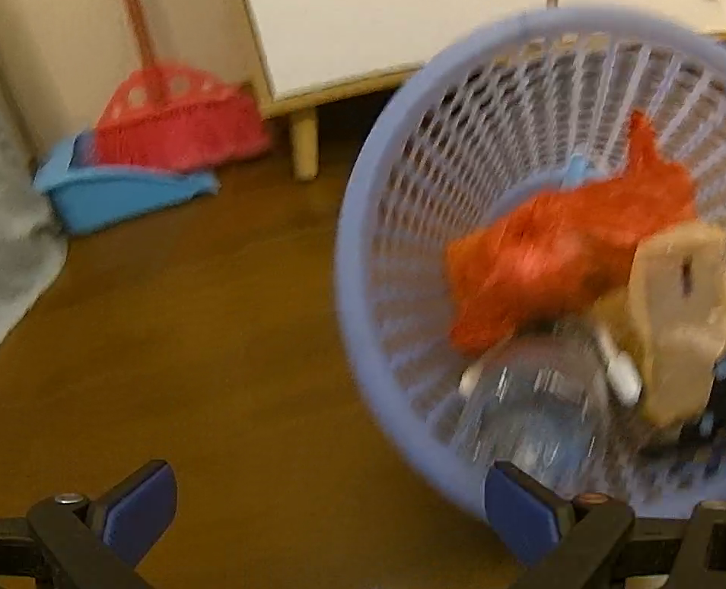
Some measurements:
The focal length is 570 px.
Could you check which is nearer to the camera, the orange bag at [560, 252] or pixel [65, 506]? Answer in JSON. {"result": "pixel [65, 506]"}
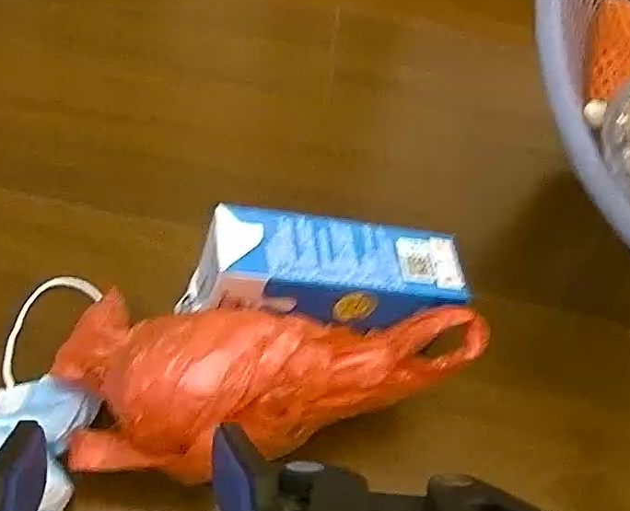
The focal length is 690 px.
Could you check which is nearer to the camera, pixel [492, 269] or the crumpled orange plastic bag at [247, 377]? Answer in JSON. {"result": "crumpled orange plastic bag at [247, 377]"}
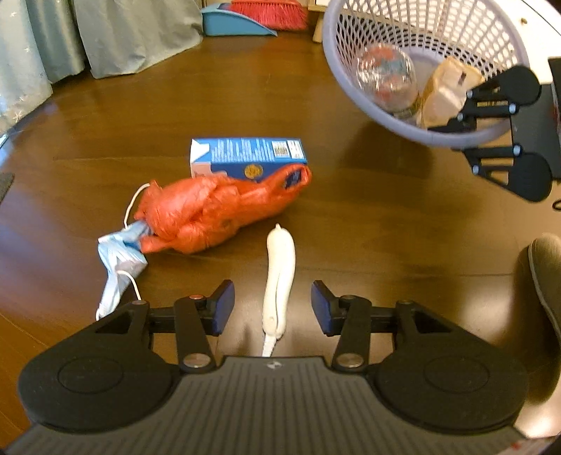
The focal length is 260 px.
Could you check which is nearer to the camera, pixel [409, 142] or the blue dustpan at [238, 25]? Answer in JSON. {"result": "pixel [409, 142]"}
